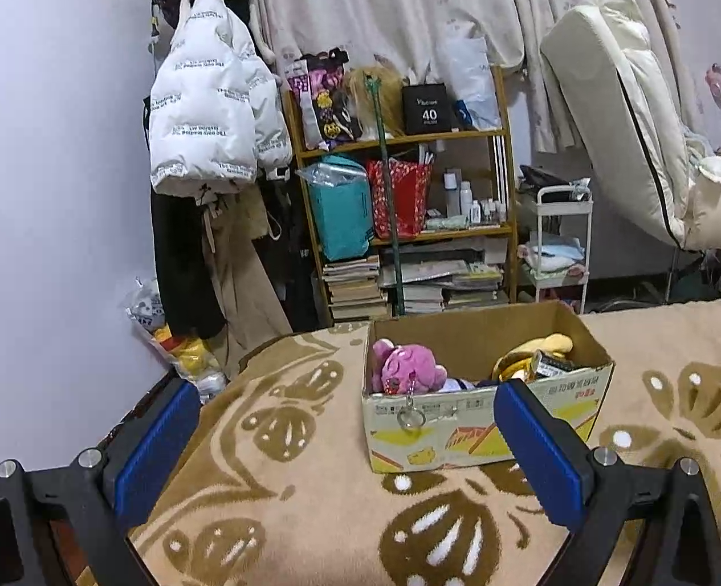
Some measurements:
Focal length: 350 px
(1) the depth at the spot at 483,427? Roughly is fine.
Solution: Around 0.29 metres
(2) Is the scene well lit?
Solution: Yes, the room is lit well enough to see most things clearly.
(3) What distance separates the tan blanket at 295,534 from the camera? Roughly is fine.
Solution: Around 0.28 metres
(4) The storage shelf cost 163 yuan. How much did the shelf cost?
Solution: The shelf cost 163 yuan.
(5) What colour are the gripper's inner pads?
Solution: Blue
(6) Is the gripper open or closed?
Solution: The gripper is open.
